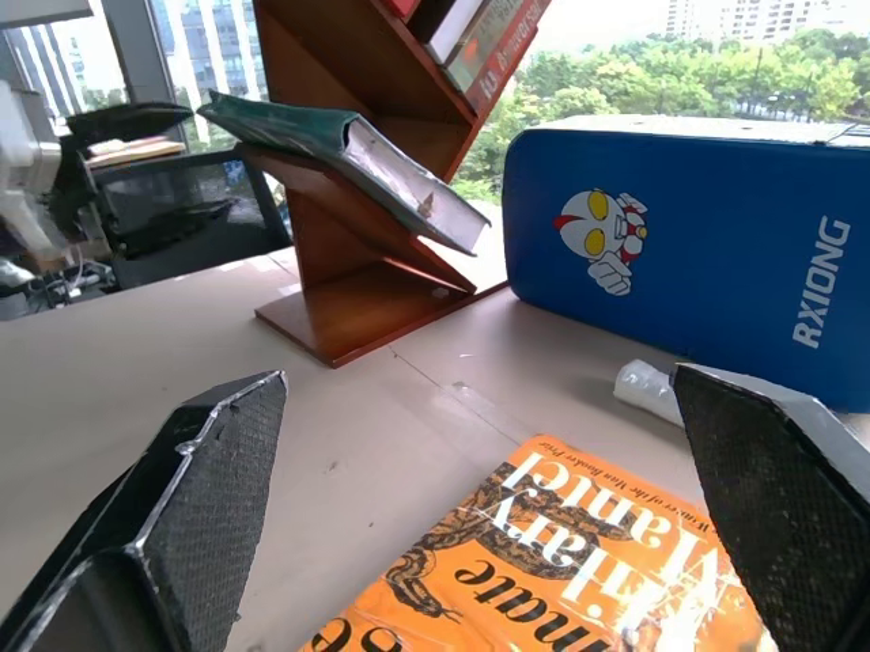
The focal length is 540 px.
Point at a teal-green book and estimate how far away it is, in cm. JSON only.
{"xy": [333, 136], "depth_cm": 30.6}
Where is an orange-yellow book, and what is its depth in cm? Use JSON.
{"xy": [566, 553], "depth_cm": 23.9}
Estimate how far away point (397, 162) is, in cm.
33.2
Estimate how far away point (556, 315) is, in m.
0.47
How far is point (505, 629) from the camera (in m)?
0.21
